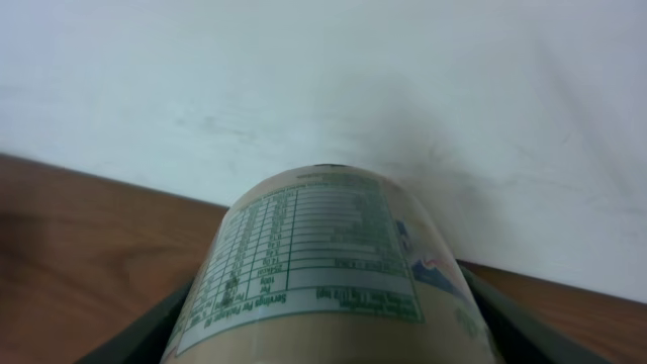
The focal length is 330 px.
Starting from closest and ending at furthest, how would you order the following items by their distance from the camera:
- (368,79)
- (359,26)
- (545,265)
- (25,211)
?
1. (359,26)
2. (368,79)
3. (545,265)
4. (25,211)

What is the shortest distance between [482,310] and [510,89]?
17.7 cm

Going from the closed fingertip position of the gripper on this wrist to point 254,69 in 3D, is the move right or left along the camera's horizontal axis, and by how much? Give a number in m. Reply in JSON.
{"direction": "left", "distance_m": 0.049}

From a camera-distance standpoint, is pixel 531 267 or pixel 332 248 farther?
pixel 531 267

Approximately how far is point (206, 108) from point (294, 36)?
0.117m

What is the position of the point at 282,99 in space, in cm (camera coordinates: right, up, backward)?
(-3.0, 6.4, -26.0)

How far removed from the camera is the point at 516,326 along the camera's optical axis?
0.061 meters

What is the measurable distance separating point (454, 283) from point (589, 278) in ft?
1.222

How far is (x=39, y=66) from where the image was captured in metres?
0.309

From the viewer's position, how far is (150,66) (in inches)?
10.65

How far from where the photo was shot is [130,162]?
1.330ft

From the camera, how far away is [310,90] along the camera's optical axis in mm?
246

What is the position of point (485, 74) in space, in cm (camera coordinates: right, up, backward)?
(10.1, 6.5, -20.0)

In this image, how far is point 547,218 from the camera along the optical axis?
280 millimetres

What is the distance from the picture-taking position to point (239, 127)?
0.985 ft

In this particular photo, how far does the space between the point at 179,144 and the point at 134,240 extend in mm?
147

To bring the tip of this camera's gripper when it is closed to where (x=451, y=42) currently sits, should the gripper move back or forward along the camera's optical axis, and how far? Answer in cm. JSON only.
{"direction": "forward", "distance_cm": 9.7}

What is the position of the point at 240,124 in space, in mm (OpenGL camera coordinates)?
(-73, 50, -296)

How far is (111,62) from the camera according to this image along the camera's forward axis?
0.279 metres

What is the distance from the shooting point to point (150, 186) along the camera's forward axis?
44.3 cm

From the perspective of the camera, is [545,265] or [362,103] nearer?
[362,103]

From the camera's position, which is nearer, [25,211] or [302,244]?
[302,244]

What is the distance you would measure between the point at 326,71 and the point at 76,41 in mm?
217

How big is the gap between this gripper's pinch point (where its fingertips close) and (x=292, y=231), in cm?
3.6

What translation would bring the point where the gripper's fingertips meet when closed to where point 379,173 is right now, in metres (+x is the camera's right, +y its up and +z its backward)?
(0.053, 0.041, -0.199)

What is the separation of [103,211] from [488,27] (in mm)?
465

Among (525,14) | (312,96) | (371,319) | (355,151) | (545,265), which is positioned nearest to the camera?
(371,319)
